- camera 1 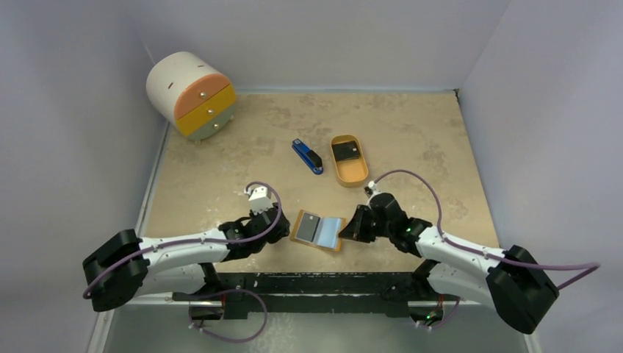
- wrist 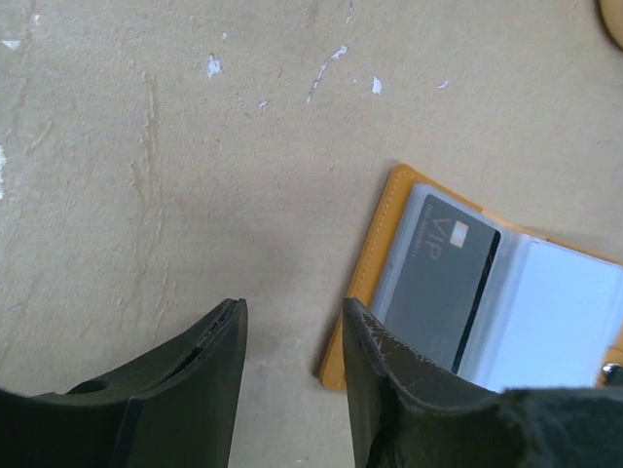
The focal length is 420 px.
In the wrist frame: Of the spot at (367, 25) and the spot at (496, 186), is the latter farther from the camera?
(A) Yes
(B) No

(A) Yes

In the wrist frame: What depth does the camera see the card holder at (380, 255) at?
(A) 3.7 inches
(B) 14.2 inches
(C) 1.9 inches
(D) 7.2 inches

(D) 7.2 inches

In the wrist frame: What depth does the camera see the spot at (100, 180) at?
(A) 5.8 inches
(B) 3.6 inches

(A) 5.8 inches

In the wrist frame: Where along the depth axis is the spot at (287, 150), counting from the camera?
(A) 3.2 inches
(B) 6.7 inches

(B) 6.7 inches

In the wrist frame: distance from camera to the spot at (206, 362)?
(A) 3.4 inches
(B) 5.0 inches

(A) 3.4 inches

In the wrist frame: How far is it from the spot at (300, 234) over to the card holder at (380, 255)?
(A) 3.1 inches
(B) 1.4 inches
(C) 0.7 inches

(B) 1.4 inches

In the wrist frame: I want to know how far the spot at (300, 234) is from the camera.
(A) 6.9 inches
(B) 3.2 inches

(A) 6.9 inches

